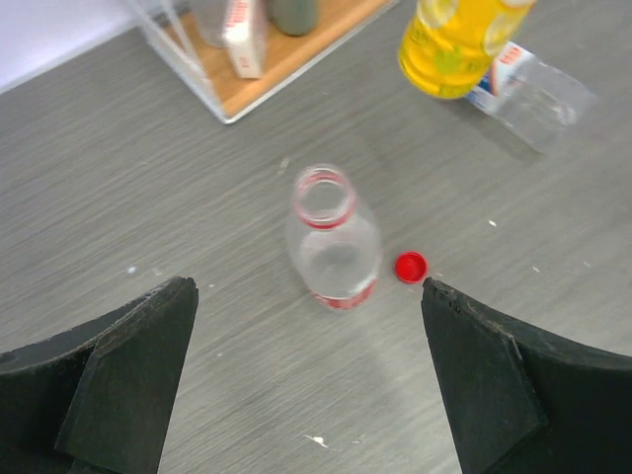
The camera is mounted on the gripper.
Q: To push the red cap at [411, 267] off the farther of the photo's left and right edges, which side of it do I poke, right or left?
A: Right
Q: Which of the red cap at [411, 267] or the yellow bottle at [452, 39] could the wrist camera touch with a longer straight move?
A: The red cap
